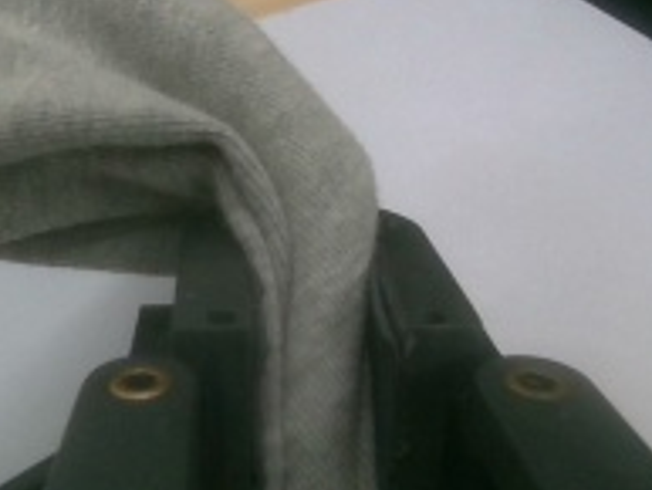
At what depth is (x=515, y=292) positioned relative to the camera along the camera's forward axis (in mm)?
299

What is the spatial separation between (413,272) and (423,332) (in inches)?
0.52

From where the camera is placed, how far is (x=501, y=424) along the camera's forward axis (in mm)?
70

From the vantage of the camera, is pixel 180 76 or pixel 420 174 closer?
pixel 180 76

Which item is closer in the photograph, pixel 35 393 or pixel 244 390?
pixel 244 390

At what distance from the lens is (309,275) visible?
9.6 centimetres

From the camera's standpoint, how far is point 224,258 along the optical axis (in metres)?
0.094

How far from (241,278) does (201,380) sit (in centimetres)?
1.5

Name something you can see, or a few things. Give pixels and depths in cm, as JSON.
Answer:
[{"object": "garment", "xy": [305, 326], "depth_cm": 9.5}]

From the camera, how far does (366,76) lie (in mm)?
373

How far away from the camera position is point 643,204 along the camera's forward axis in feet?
1.178

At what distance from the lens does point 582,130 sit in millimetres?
389

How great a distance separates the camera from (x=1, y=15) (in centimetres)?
9.0

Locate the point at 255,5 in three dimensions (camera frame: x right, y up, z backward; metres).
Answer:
(-0.043, 0.143, -0.430)

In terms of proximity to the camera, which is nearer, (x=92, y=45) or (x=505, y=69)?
(x=92, y=45)

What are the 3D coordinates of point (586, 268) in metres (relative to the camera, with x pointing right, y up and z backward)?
(0.106, -0.009, -0.319)

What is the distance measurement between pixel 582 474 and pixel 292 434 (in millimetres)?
37

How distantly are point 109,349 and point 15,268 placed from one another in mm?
46
